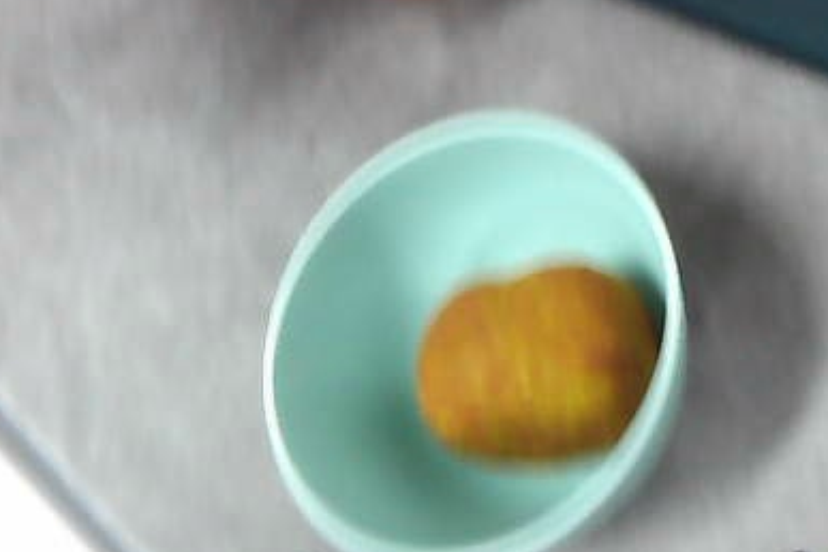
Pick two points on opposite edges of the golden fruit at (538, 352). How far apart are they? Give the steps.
True size ≈ 5.2 cm
Opposite edges: (538, 268), (538, 463)
Size in pixels = 463 − 268 = 195 px
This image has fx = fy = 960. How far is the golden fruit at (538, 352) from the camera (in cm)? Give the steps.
Distance = focal length × true size ÷ size in pixels = 960 × 5.2 ÷ 195 = 25.6 cm
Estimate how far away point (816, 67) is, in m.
0.289
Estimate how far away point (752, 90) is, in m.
0.298
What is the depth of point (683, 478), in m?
0.272
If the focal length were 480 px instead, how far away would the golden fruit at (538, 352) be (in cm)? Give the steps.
Distance = focal length × true size ÷ size in pixels = 480 × 5.2 ÷ 195 = 12.8 cm
